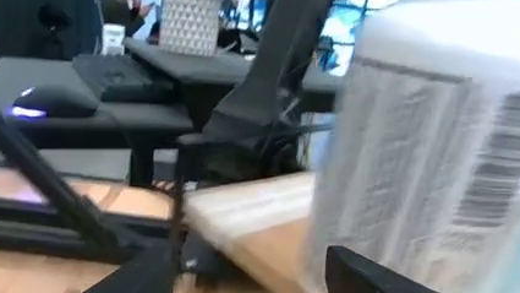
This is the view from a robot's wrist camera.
### How far away along the pointing direction is the big white bottle near <477, 61> from the gripper fingertips? Measure in centimetres.
0.8 centimeters

### left or right of the jaws: the big white bottle near <477, 61>
1) right 2) left
1)

### For the big white bottle near <477, 61>, give the up-or-down offset from the gripper's boresight in the wrist image.
1) 5.1 centimeters up 2) 5.1 centimeters down
1)

